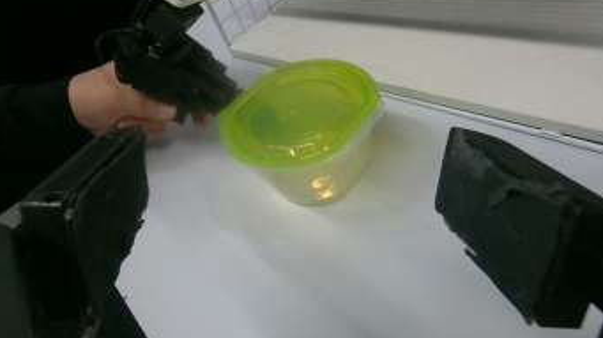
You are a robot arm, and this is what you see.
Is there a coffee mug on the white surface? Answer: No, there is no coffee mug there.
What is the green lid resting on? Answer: A clear plastic container
What's the distance from my viewpoint to the tub at (x=305, y=108)? Give it in cm. Answer: 26.4 centimetres
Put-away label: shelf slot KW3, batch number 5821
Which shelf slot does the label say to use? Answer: The label says to use shelf slot KW3.
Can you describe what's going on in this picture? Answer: A clear plastic container with a lime-green lid sits on a white surface, framed by two dark gripper jaws in the foreground. On the left, a hand in a dark sleeve holds a black device up against the container. A pale shelf-like ledge and some white wire mesh are visible behind it.
What's the grasp width for the tub at (x=305, y=108)? Give it in cm. Answer: 10.1 centimetres
